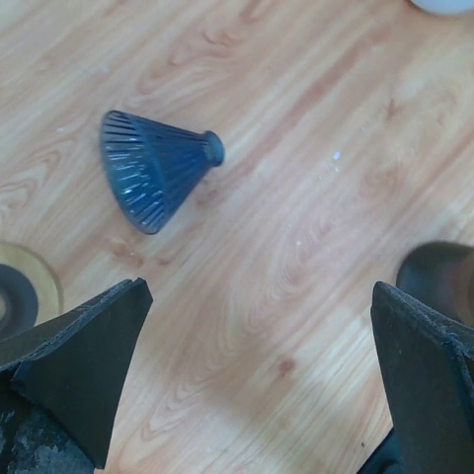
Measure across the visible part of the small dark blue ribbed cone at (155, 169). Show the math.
Real size ≈ 8.6 cm
Opposite edges: (142, 232), (165, 125)
Size in pixels = √((165 - 142)² + (232 - 125)²) = 109 px
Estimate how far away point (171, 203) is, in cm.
31.1
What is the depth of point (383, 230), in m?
0.41
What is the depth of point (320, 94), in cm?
40.2
